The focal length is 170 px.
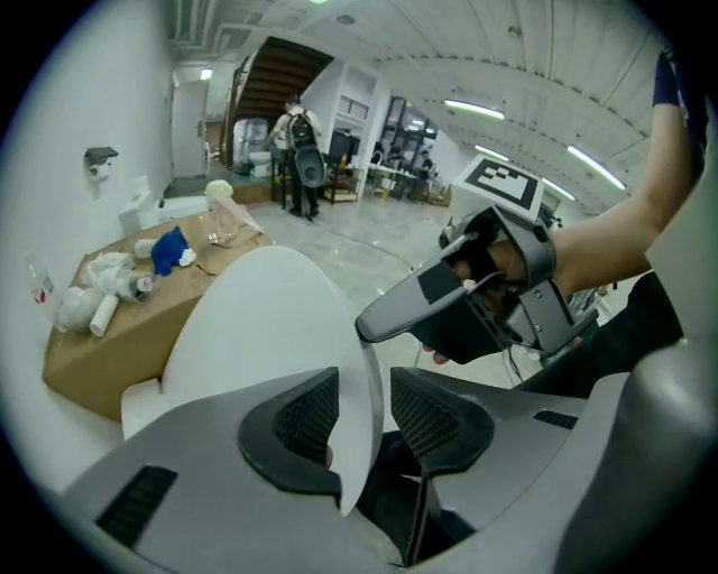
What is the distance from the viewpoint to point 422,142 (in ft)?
12.98

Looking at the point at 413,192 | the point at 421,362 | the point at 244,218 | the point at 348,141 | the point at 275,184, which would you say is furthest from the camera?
the point at 413,192

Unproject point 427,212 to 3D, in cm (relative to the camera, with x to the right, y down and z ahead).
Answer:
(180.1, -205.9, 435.0)

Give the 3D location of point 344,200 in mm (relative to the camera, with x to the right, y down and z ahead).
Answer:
(-375, -1748, 3213)

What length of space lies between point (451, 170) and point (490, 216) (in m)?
6.47

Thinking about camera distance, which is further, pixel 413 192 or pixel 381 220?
pixel 413 192

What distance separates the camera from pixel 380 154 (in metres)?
3.72

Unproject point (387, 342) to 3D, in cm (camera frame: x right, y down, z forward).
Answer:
(16.0, 37.4, 108.0)

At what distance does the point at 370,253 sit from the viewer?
1.90 meters

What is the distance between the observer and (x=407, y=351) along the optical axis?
1058mm

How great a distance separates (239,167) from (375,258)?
335.4 centimetres

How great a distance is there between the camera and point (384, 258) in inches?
74.28

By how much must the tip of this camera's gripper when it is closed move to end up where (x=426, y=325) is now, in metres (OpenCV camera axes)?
(0.043, -0.021, 0.020)

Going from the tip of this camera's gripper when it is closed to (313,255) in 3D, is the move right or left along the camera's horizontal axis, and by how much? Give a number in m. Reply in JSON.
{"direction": "left", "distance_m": 0.503}

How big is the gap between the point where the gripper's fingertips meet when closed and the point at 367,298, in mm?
1244

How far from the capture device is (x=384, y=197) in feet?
13.79

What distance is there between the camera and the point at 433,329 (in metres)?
0.13

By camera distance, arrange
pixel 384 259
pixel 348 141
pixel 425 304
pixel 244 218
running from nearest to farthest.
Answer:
pixel 425 304, pixel 244 218, pixel 384 259, pixel 348 141

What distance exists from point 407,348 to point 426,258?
142.3cm

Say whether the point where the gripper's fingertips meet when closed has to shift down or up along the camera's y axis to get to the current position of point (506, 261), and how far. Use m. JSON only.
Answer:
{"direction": "up", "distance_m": 0.070}

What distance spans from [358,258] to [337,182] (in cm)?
219.3

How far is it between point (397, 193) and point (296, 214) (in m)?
3.28

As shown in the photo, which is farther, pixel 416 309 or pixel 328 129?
pixel 328 129

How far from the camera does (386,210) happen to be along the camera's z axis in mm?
3409

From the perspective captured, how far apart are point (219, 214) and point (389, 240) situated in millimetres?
2081

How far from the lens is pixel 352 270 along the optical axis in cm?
158.7
